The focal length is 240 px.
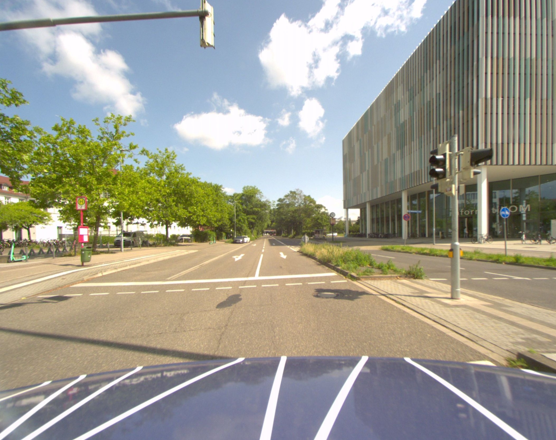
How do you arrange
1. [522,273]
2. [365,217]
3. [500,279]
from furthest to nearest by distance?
[365,217], [522,273], [500,279]

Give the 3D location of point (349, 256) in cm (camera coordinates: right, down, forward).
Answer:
(335, 170, 1096)

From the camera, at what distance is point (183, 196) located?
115 ft

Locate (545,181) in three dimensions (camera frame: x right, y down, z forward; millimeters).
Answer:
(37189, -5226, 32744)

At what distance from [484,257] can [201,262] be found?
1729 centimetres

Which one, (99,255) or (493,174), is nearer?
(99,255)

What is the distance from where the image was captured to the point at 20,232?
1535 inches

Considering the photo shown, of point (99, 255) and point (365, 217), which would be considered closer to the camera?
point (99, 255)

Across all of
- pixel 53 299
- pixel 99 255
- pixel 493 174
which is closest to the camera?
pixel 53 299

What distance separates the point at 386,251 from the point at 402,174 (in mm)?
22876

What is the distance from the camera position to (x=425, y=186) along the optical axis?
115ft

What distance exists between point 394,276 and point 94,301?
9172 mm

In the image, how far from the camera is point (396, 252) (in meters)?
19.6

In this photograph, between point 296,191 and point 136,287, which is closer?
point 136,287

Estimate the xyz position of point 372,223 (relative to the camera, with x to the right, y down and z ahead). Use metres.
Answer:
(24.28, 1.05, 60.99)

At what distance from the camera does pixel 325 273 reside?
31.8 ft

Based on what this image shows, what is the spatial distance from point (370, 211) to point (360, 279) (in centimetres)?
4982

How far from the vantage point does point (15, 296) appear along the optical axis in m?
7.21

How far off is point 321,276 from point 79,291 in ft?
27.2

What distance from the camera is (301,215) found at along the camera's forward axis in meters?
77.2

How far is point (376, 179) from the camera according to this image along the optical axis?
48.8 m

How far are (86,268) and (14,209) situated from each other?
3045 cm

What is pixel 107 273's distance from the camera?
33.9 ft
